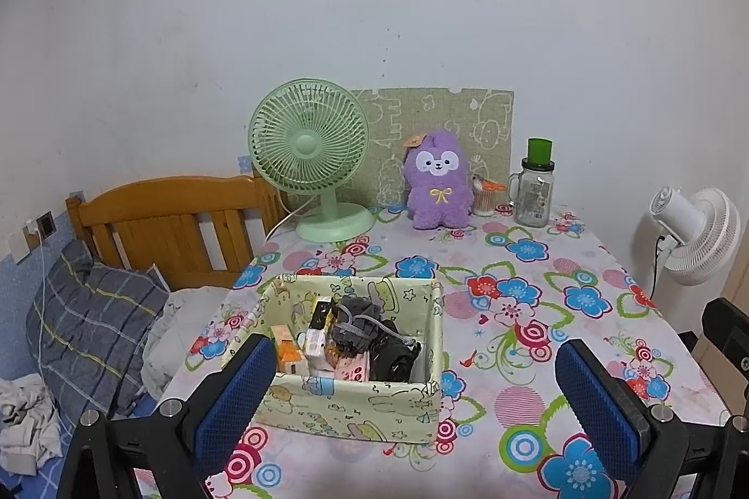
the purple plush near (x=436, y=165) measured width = 0.127 m.
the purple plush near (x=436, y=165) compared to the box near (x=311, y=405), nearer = The box.
